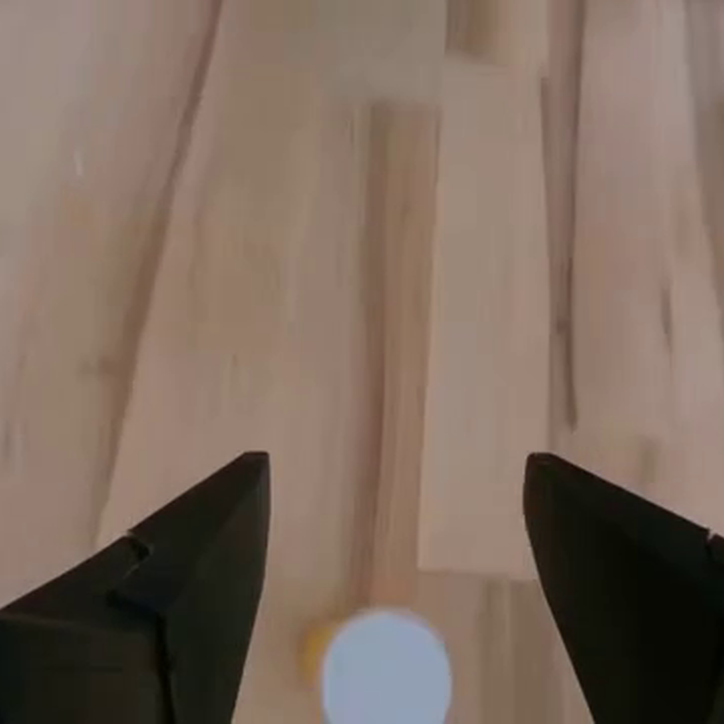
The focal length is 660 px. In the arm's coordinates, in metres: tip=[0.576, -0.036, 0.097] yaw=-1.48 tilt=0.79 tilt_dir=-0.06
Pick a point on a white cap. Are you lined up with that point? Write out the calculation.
White cap: at (385, 664)
Where the gripper would land if lowered straight down: (336, 554)
Offset right in the picture ≈ 0.001 m
Offset up in the picture ≈ -0.029 m
Picture right, in the arm's axes = (cos(yaw), sin(yaw)) = (cos(-1.48), sin(-1.48)) = (0.091, -0.996)
Picture up, in the arm's axes = (-sin(yaw), cos(yaw)) = (0.996, 0.091)
Move = offset right × picture right + offset up × picture up = 0.001 × (0.091, -0.996) + (-0.029) × (0.996, 0.091) = (-0.029, -0.004) m
Goal = tip + move = (0.576, -0.036) + (-0.029, -0.004) = (0.547, -0.040) m
Length of the move = √((-0.029)² + (-0.004)²) = 0.029 m
Lined up (within 0.02 m)? 0.029 ≥ 0.02, so no
